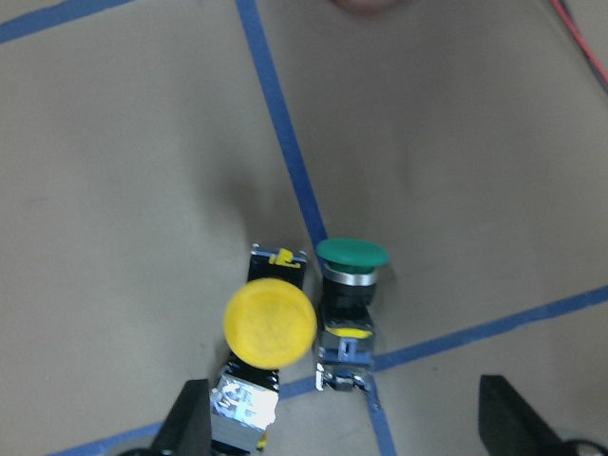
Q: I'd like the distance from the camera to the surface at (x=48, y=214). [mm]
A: In camera coordinates, the surface at (x=48, y=214) has a depth of 248 mm.
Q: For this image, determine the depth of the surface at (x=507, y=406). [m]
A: The surface at (x=507, y=406) lies at roughly 0.123 m from the camera.
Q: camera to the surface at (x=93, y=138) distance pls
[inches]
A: The depth of the surface at (x=93, y=138) is 9.5 in.
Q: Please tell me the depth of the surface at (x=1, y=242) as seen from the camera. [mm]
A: The distance between the lens and the surface at (x=1, y=242) is 249 mm.
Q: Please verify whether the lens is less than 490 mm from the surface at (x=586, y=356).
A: yes
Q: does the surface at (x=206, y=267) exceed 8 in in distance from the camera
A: yes
